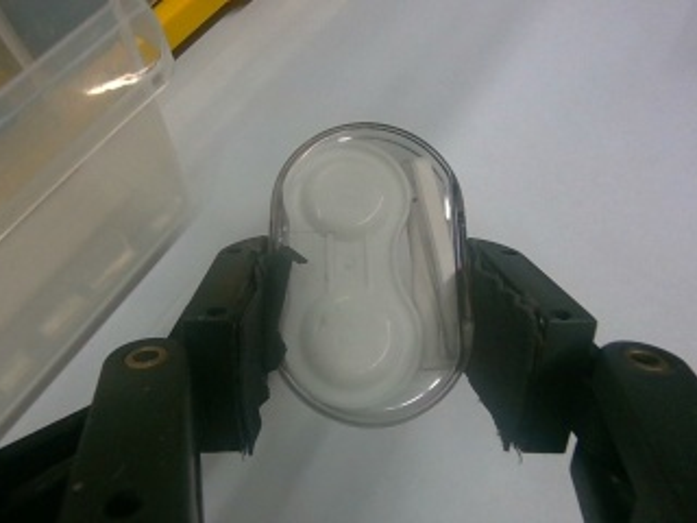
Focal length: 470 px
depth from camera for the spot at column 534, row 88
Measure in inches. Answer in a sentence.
The spot at column 534, row 88 sits about 9.0 inches away.
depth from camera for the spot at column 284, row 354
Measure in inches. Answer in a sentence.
The spot at column 284, row 354 sits about 3.2 inches away.
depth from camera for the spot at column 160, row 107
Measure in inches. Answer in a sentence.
The spot at column 160, row 107 sits about 8.3 inches away.
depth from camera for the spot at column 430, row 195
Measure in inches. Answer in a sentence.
The spot at column 430, row 195 sits about 3.6 inches away.
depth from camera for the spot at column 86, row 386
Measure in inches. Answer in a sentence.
The spot at column 86, row 386 sits about 6.3 inches away.
